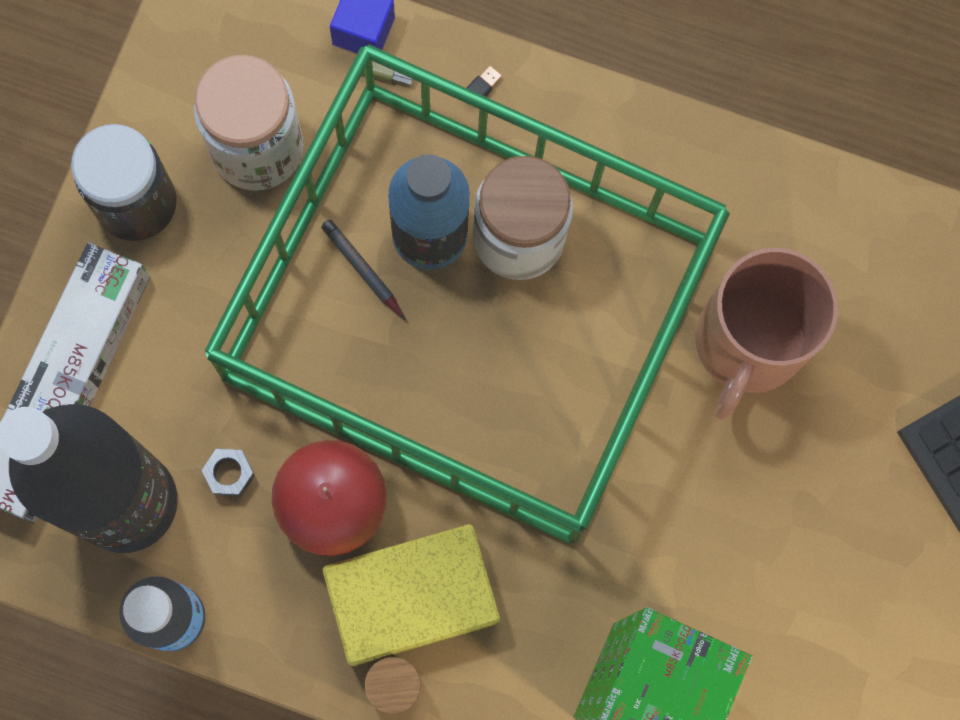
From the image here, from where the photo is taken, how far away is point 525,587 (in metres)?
1.199

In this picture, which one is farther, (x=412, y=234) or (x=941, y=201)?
(x=941, y=201)

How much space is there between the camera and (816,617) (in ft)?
3.936

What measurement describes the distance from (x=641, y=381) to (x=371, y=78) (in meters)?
0.313

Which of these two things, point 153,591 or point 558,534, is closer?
point 153,591

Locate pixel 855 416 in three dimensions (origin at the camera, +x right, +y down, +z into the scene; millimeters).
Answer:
(281, 42, 1231)

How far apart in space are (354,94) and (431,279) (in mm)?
159

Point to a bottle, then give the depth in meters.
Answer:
[88,476], 0.987 meters

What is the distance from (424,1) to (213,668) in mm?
1259

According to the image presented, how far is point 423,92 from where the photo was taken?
3.978ft

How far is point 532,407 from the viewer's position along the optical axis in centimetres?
122.7

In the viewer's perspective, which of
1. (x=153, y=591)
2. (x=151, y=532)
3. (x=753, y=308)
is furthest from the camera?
(x=753, y=308)

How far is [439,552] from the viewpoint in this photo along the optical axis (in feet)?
3.835

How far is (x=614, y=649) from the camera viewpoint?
1091mm

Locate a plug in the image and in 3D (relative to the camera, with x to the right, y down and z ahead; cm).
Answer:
[485, 82], at (0.4, -21.4, 126.9)

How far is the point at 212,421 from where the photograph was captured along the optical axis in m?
1.219

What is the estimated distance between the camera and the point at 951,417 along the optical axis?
1216mm

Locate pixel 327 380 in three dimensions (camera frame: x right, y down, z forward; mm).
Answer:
(-114, 15, 1227)

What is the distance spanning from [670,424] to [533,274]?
0.497 feet
